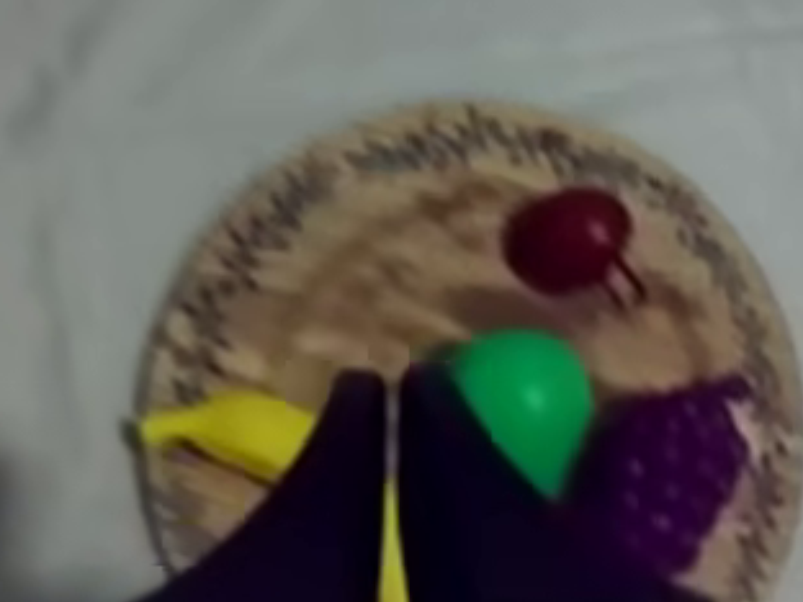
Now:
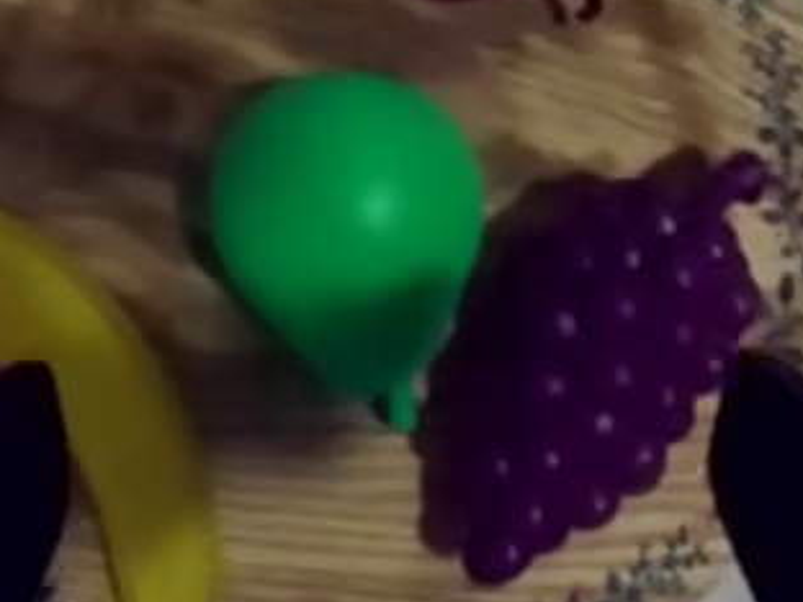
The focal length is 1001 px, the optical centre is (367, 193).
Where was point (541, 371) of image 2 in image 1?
[624, 497]
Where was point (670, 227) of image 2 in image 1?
[694, 414]
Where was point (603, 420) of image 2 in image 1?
[663, 519]
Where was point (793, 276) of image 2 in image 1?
[770, 452]
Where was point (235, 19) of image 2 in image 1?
[431, 305]
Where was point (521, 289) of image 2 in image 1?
[608, 454]
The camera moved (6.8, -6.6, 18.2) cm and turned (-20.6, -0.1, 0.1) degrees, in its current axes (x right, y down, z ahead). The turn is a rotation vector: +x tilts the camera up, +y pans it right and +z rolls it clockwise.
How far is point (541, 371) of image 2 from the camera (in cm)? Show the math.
Same point in image 1: (624, 497)
Lens distortion: too large to triangulate
Depth ~ 24.9 cm
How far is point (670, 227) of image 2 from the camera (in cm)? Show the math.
Same point in image 1: (694, 414)
Lens distortion: too large to triangulate
Depth ~ 25.0 cm
